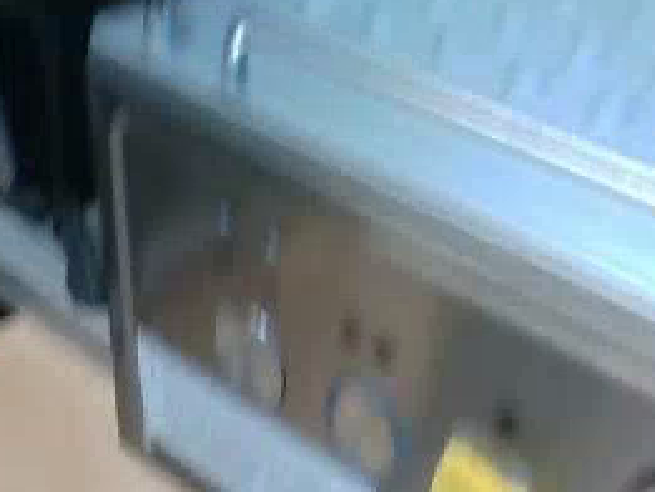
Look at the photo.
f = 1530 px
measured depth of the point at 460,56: 11.2 in
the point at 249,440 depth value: 11.8 in
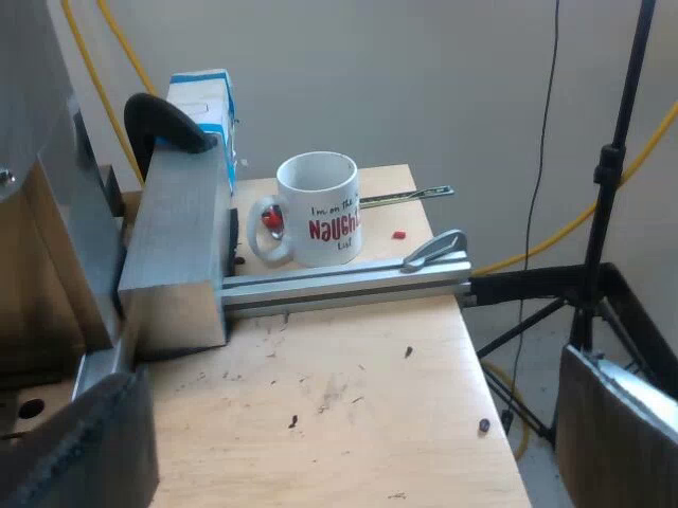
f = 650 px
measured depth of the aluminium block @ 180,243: 23.0 in
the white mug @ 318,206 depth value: 24.5 in
